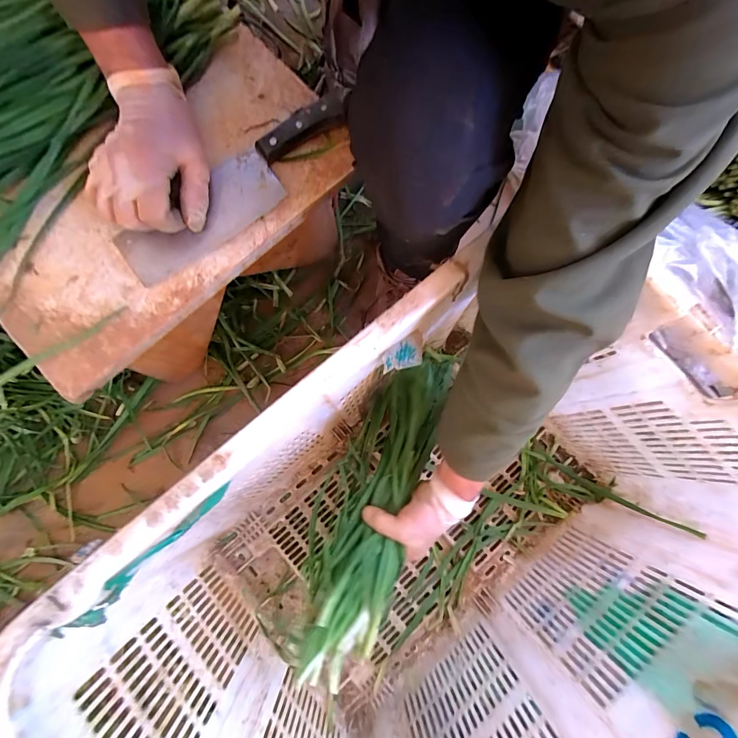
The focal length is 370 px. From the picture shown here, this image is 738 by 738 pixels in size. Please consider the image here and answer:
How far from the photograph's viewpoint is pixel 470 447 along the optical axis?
1.353 ft

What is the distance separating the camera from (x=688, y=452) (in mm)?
473

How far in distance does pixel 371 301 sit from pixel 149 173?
0.42m

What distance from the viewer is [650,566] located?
1.621 feet

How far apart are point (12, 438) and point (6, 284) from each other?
416mm

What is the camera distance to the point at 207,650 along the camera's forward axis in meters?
0.49

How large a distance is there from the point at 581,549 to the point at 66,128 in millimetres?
872

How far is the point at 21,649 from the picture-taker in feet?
0.93

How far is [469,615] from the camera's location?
64.0cm

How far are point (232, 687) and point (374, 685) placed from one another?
0.805 ft

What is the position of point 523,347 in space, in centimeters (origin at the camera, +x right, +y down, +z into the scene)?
(12.6, -1.8, 30.4)

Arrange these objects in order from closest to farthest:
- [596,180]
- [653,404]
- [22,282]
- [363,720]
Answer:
1. [596,180]
2. [22,282]
3. [653,404]
4. [363,720]

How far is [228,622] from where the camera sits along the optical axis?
21.92 inches

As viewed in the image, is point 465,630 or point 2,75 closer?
point 2,75

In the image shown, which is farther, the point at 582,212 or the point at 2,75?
the point at 2,75

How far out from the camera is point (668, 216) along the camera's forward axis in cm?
23.5

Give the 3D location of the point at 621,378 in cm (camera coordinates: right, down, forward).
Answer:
(32.5, 1.3, 48.0)

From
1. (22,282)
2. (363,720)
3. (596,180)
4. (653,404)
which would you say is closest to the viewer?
(596,180)

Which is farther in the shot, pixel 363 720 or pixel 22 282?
pixel 363 720

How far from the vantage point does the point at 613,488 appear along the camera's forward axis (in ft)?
2.11

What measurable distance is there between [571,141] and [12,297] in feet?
1.63

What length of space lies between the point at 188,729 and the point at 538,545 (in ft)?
1.86

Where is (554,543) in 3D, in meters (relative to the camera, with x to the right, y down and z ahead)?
(0.326, 0.306, 0.654)
